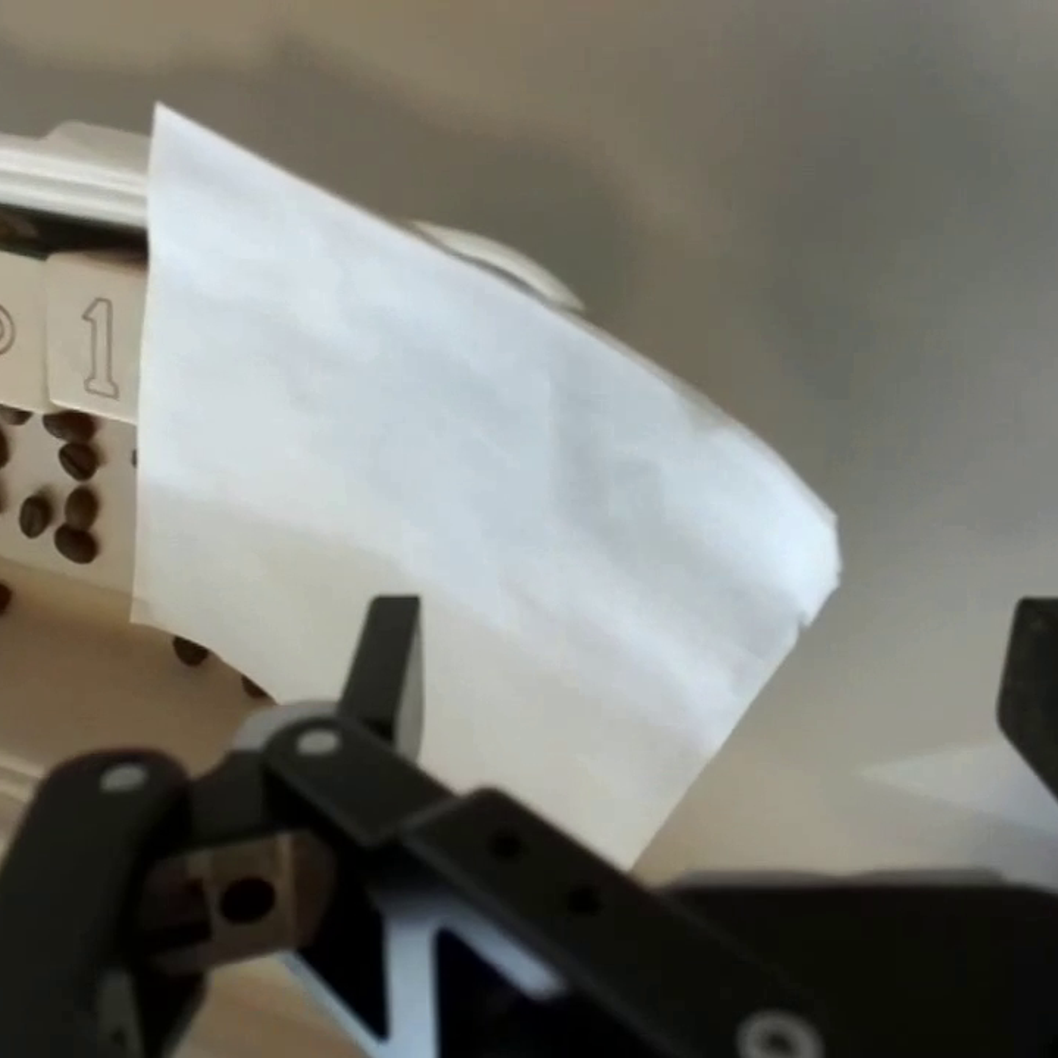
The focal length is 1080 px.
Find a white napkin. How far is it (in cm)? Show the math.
Position in the image: (409, 438)
Edge pixels: (143, 362), (763, 681)
Apparent span = √((763 - 143)² + (681 - 362)²) = 697 px
Physical span ≈ 12.4 cm
Distance = focal length × physical span / apparent span = 1080 × 12.4 / 697 = 19.2 cm
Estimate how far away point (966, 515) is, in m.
0.198
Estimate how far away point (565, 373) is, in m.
0.161
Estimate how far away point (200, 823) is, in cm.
11.1
